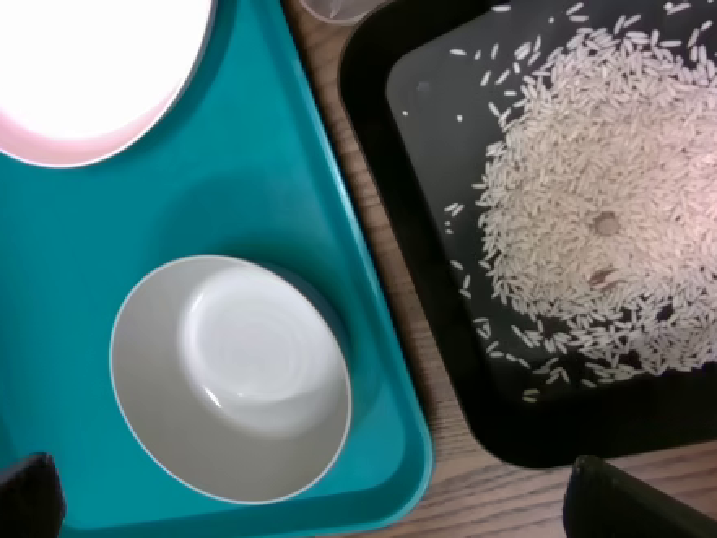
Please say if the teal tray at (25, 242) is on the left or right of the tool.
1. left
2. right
1. left

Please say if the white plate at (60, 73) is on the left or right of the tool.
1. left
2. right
1. left

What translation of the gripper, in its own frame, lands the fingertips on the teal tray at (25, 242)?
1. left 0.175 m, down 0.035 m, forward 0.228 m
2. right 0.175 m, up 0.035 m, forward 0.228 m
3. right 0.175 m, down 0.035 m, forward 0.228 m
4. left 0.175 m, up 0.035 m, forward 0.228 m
1. left 0.175 m, down 0.035 m, forward 0.228 m

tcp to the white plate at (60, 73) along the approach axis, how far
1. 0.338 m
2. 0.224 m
2. 0.224 m

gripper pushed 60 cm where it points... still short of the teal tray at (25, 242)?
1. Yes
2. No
2. No

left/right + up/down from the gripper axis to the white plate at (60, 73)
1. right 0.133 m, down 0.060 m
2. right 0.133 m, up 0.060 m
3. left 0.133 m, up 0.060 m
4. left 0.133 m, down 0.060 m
3. left 0.133 m, up 0.060 m

